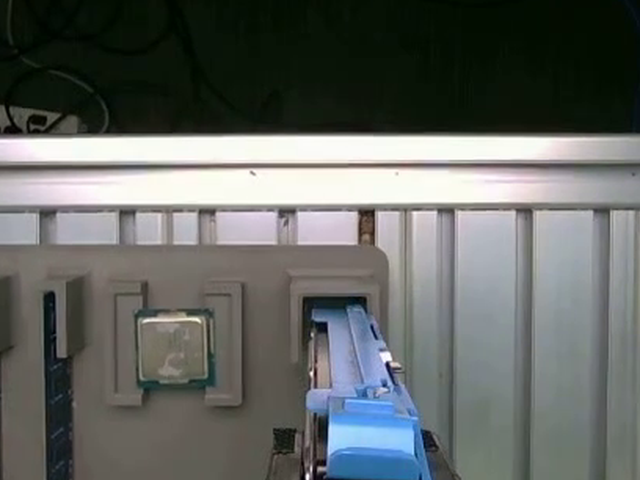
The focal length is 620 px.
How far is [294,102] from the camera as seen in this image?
1136mm

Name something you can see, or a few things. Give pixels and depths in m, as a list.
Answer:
- grey holder tray (243,458): 0.310 m
- processor chip (174,345): 0.293 m
- disk (352,358): 0.194 m

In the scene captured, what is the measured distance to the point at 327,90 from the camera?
1.135m

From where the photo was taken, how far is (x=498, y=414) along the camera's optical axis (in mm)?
319

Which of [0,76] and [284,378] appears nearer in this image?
[284,378]

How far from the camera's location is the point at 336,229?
312 mm

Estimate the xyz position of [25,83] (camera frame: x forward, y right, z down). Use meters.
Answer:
(1.133, -0.543, -0.289)

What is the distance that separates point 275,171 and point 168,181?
5.3cm

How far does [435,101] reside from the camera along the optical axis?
1139 mm

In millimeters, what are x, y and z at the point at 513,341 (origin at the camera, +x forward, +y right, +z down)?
(316, 99, 51)

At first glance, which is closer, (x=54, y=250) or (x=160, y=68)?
(x=54, y=250)

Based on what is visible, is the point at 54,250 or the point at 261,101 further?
the point at 261,101

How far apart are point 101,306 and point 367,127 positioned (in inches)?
35.24

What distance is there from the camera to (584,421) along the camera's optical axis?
0.320 metres

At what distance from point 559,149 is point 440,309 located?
0.100 m

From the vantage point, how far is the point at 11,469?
308 mm

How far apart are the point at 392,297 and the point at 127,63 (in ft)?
3.185

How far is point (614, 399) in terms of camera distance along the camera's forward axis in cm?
31.9
